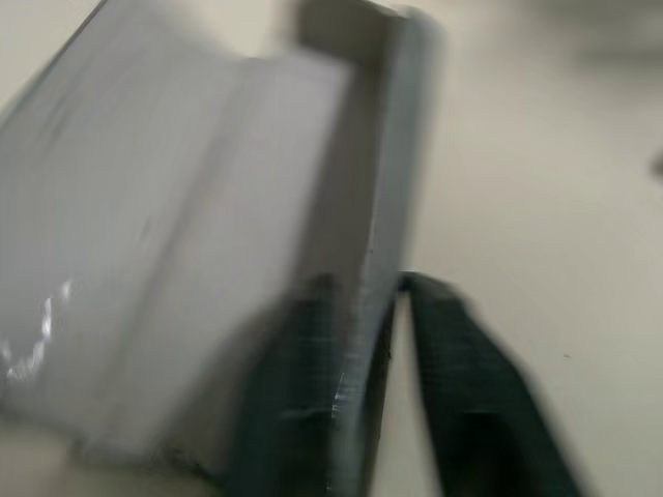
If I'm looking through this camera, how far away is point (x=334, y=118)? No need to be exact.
From the viewpoint of this photo, point (x=334, y=118) is 6 inches away.
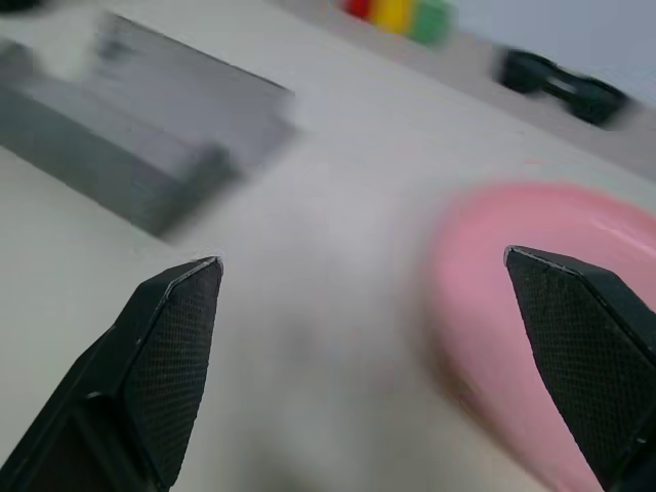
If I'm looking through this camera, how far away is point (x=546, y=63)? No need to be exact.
From the viewpoint of this photo, point (x=546, y=63) is 16 inches away.
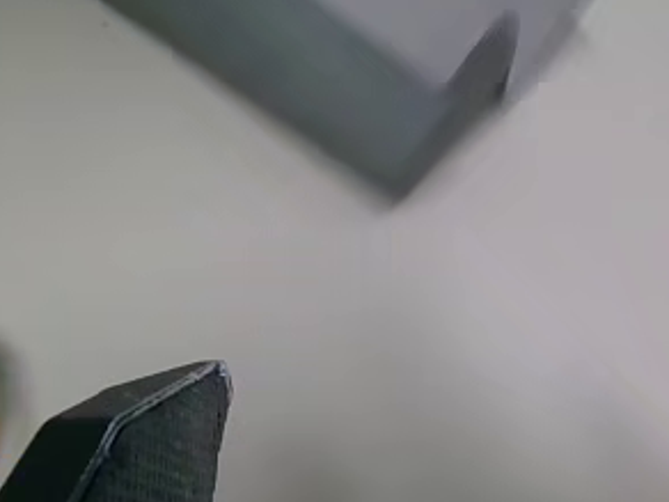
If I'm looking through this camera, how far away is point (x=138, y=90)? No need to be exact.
From the viewpoint of this photo, point (x=138, y=90) is 9 inches away.
